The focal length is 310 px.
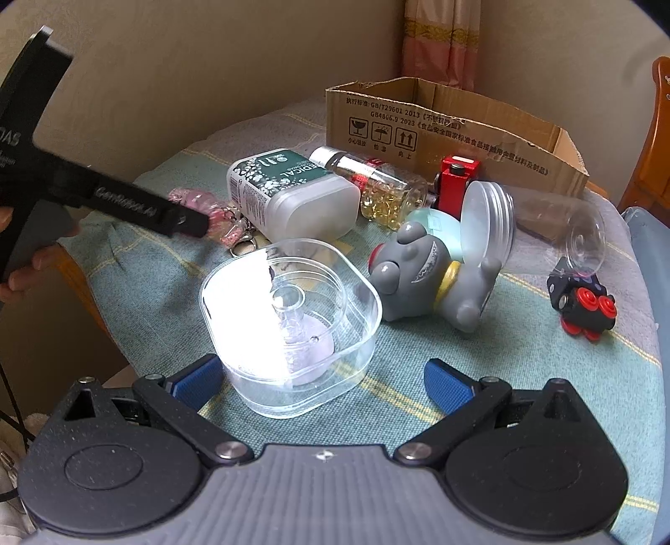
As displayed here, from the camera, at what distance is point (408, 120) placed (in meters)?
0.236

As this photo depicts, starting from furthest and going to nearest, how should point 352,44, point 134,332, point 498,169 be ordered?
point 352,44, point 498,169, point 134,332

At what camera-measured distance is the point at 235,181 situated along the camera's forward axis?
0.207 meters

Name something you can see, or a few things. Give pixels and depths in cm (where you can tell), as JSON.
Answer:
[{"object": "white green-labelled bottle", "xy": [293, 193], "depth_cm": 18.6}, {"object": "rough cardboard box", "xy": [452, 130], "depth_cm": 22.0}, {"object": "grey toy", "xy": [422, 273], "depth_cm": 14.9}, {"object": "checked blanket", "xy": [481, 369], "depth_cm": 15.2}, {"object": "glossy clear plastic tub", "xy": [289, 323]}]

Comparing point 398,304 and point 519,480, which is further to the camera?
point 398,304

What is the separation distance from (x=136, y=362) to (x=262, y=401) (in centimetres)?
8.3

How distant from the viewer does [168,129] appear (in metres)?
0.367

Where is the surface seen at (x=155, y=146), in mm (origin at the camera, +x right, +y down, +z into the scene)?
(-240, -201, 363)

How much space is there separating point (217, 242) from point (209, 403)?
12.0 centimetres

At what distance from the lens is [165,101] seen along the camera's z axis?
1.105ft

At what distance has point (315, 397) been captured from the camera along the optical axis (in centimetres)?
13.0

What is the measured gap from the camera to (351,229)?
0.745 ft

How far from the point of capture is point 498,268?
137 millimetres

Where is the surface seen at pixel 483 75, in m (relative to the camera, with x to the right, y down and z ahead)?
(0.598, -0.799, 0.859)

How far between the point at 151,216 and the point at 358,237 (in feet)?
0.463

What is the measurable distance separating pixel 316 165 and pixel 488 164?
0.471 ft

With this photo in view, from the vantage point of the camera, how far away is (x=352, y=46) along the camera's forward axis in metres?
0.597

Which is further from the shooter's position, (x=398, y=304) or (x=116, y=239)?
(x=116, y=239)
